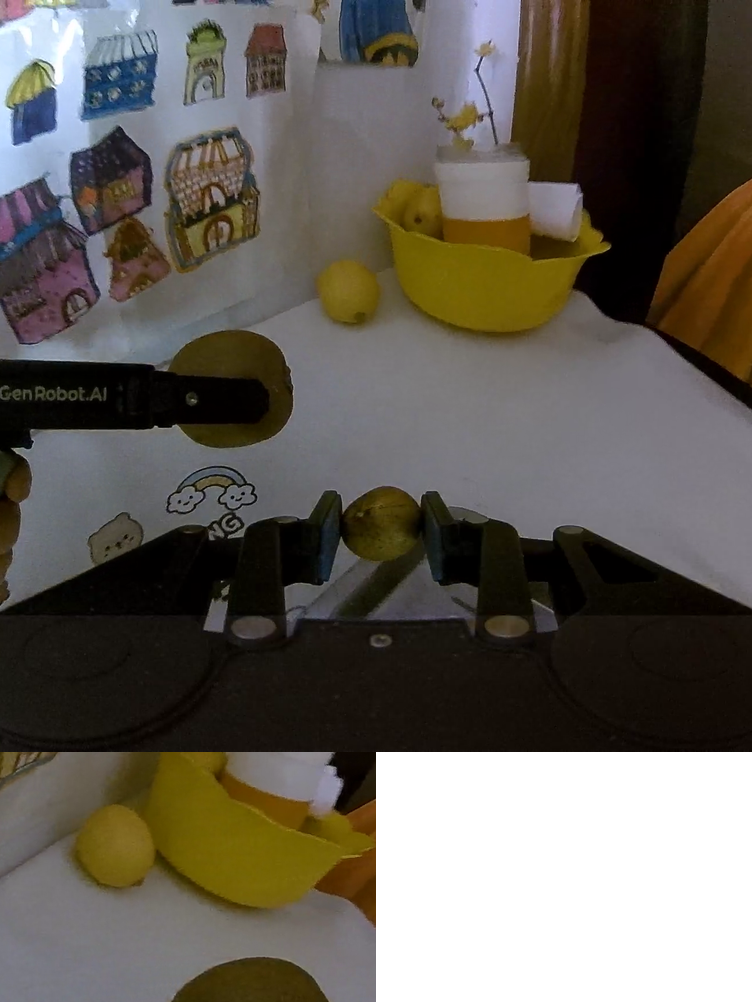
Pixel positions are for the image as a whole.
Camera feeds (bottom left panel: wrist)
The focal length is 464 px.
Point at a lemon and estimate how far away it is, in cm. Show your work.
Pixel: (114, 845)
Opposite edges: (93, 880), (140, 816)
Span in pixels = √((140 - 93)² + (880 - 816)²) = 79 px
Actual span ≈ 5.5 cm
Depth = focal length × actual span / span in pixels = 464 × 5.5 / 79 = 32.3 cm
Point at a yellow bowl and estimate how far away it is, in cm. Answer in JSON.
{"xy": [240, 845], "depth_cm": 33.3}
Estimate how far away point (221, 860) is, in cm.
34.7
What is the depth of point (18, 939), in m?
0.23
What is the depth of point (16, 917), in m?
0.24
